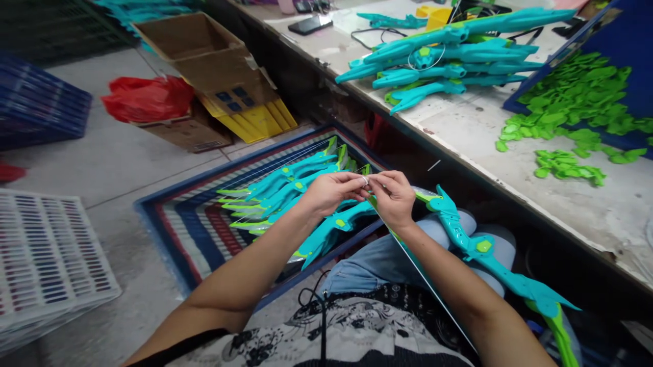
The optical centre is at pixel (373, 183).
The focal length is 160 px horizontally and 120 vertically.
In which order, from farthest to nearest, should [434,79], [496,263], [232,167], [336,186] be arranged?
[232,167], [434,79], [496,263], [336,186]

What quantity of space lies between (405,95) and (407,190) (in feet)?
1.126

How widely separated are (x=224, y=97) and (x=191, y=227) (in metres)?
0.767

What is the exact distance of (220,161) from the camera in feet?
3.562

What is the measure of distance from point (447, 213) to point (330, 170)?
515mm

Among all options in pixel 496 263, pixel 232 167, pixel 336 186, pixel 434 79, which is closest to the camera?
pixel 336 186

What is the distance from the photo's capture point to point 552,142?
421 mm

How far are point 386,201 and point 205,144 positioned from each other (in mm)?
1367

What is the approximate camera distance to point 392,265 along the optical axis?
35.6cm

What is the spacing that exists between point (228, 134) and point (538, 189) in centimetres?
156.2

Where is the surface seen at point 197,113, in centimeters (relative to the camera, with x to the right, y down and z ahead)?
(-92.5, -49.0, 85.1)

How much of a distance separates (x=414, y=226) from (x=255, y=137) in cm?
133.1

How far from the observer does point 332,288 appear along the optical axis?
0.348 meters

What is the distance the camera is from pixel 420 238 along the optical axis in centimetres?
25.2

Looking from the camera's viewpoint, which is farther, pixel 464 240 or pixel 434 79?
pixel 434 79

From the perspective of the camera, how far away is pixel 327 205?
0.242 meters

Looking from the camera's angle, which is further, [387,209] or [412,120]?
[412,120]

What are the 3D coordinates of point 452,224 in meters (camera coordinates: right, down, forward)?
(0.193, 0.131, 0.396)

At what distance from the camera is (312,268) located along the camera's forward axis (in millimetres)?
513

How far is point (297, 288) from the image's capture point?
0.798 meters

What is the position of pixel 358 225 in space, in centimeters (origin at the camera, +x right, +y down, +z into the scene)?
(-7.0, 25.8, 76.7)

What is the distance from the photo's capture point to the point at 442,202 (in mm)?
426
